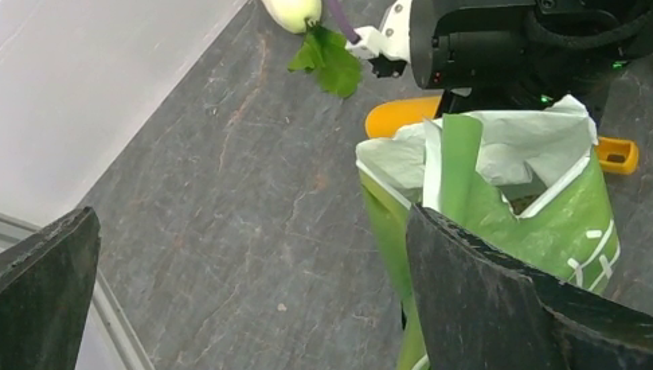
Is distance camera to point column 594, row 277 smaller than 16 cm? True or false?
False
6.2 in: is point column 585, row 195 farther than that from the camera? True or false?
True
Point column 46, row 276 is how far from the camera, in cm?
11 cm
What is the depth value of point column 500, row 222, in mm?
253 mm
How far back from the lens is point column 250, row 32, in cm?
70 cm
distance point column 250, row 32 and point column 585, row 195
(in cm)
52 cm
